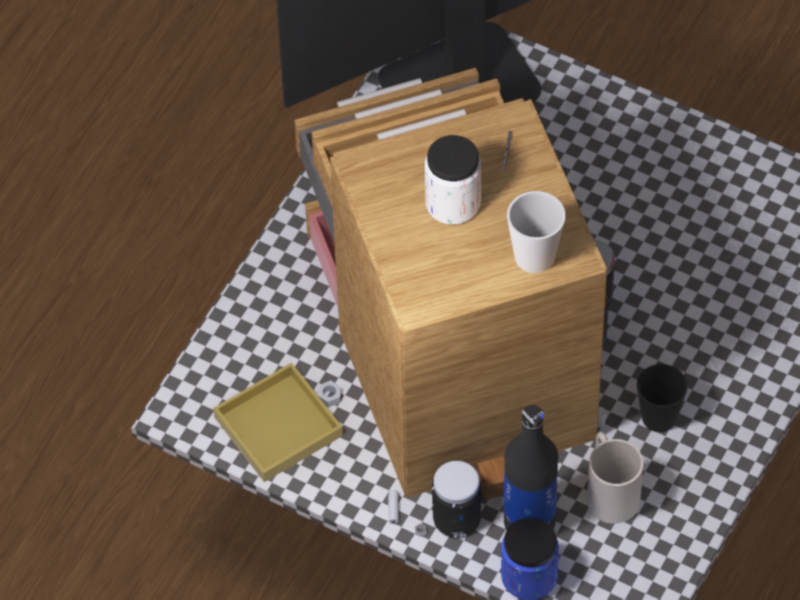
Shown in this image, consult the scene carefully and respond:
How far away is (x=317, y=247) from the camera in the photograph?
18.473 feet

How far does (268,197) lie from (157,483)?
24.49 inches

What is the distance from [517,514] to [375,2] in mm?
804

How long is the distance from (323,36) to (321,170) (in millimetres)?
258

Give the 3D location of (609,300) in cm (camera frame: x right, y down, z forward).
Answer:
(31.4, 0.1, 558.5)

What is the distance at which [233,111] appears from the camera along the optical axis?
22.478ft

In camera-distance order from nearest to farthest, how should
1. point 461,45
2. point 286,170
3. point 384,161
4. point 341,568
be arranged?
point 384,161, point 461,45, point 341,568, point 286,170

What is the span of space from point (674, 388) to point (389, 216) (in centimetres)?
57.9

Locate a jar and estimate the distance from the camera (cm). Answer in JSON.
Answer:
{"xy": [456, 499], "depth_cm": 530.2}

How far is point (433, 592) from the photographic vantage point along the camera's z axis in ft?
20.68

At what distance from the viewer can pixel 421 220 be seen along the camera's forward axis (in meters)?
5.15

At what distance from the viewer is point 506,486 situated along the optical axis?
5.30 meters

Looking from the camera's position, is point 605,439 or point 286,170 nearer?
point 605,439

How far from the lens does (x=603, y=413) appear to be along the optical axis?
5.47m

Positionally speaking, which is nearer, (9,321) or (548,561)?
(548,561)

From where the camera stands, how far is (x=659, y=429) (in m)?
5.48

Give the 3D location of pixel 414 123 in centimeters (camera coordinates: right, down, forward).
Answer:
(2.1, -25.1, 529.2)

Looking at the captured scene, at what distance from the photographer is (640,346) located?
5568mm
